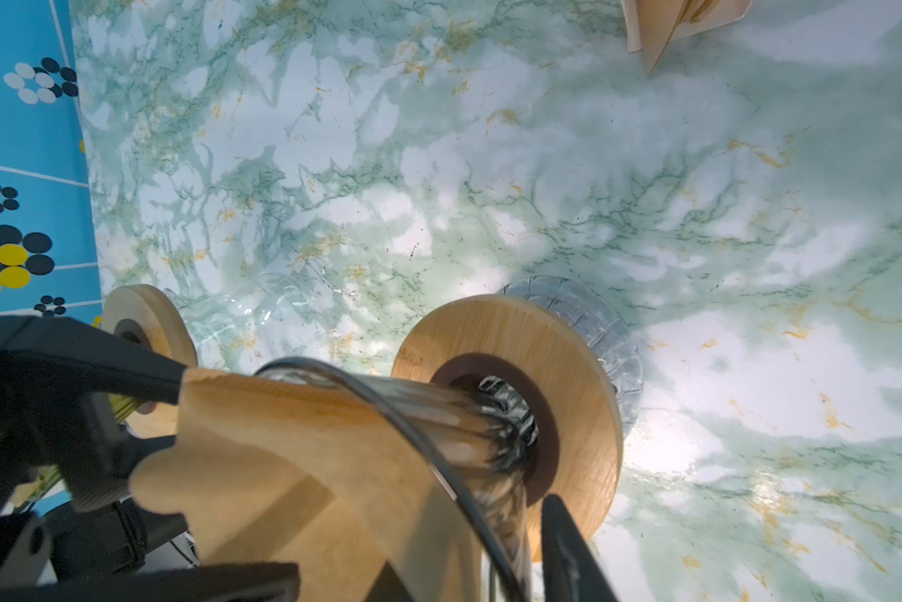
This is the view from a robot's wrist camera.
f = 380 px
| approach-axis distance from fingertips to the round wooden collar at (500,327) | 2.4 in. |
| vertical error from the tool axis to the round wooden collar at (500,327), wrist view | Up 0.6 in. |
